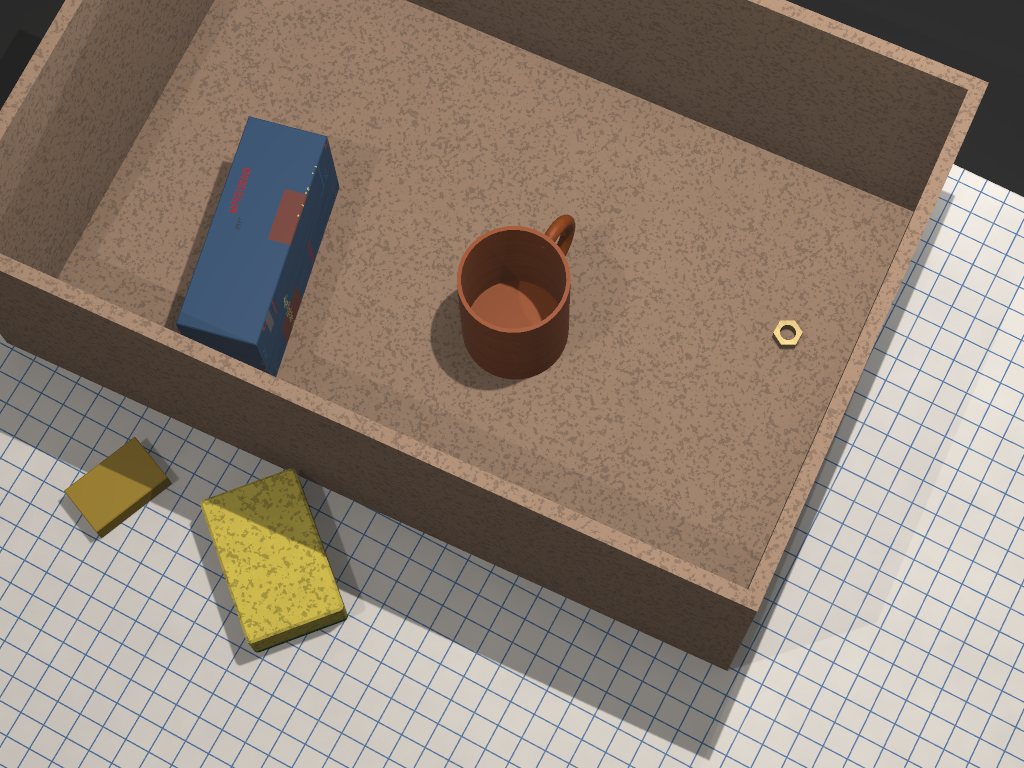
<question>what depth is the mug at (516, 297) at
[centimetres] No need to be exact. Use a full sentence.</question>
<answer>From where the picture was taken, the mug at (516, 297) is about 159 centimetres away.</answer>
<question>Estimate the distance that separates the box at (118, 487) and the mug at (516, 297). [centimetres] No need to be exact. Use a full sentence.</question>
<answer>As the crow flies, the box at (118, 487) to the mug at (516, 297) is 33 centimetres.</answer>
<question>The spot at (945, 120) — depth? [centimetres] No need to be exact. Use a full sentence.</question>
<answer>The spot at (945, 120) sits 145 centimetres from the camera.</answer>
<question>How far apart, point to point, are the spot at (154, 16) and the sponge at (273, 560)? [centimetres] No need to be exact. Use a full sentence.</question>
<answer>As the crow flies, the spot at (154, 16) to the sponge at (273, 560) is 42 centimetres.</answer>
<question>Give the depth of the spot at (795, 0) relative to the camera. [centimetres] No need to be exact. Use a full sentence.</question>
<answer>The camera sees the spot at (795, 0) at a depth of 239 centimetres.</answer>
